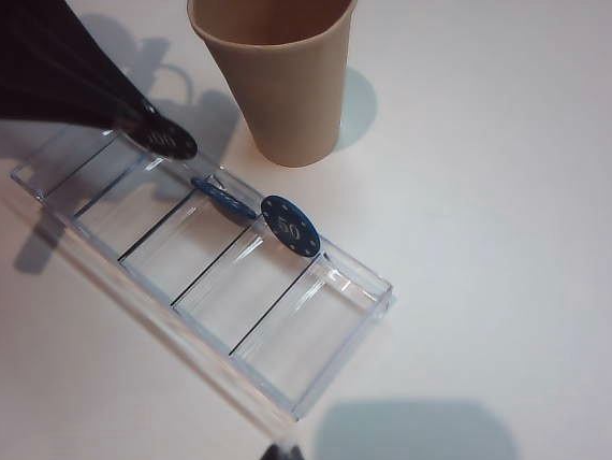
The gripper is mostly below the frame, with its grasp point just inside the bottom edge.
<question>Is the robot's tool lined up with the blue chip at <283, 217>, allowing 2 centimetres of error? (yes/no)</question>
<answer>no</answer>
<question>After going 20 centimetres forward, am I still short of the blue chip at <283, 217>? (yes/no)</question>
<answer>no</answer>
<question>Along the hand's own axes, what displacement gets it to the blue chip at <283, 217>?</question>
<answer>left by 1.7 centimetres, down by 2.8 centimetres, forward by 15.4 centimetres</answer>
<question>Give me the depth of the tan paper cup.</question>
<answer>approximately 20.9 centimetres</answer>
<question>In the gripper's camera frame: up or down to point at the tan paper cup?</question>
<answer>up</answer>
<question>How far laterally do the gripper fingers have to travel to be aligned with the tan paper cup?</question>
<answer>left by 1.6 centimetres</answer>
